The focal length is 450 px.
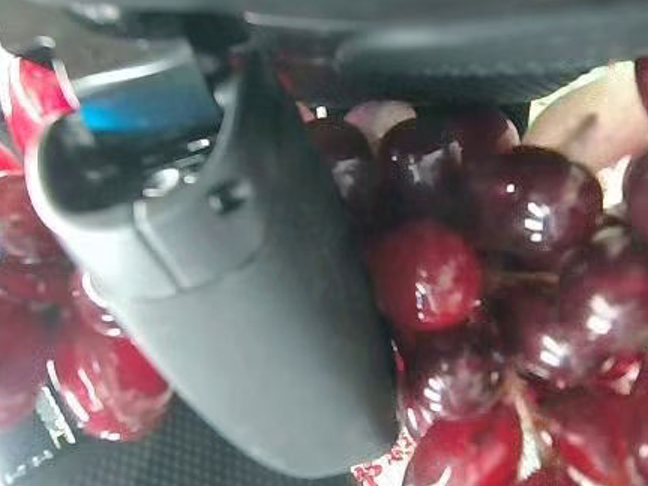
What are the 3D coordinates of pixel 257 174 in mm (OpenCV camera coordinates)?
(-8, -8, 56)

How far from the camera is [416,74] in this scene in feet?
0.229

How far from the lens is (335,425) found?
0.080m

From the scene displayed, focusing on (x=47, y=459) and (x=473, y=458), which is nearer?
(x=473, y=458)

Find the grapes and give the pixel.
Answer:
[546, 270]

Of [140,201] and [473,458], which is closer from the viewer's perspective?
[140,201]

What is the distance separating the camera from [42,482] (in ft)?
0.361

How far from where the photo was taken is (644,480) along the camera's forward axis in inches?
3.10

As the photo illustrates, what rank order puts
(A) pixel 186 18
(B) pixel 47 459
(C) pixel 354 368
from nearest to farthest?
(A) pixel 186 18
(C) pixel 354 368
(B) pixel 47 459

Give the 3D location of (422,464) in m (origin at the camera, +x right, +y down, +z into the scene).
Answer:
(0.019, 0.042, 0.085)

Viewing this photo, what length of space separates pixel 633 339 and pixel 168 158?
8.1 cm

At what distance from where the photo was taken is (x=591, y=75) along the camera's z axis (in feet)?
0.269

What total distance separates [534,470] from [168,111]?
92mm

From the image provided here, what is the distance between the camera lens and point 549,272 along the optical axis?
0.082 m

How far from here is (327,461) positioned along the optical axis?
83 millimetres

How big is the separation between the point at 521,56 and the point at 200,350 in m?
0.059

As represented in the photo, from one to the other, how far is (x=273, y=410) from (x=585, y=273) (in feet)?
0.192

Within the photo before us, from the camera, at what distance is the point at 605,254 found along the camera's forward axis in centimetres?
7.5
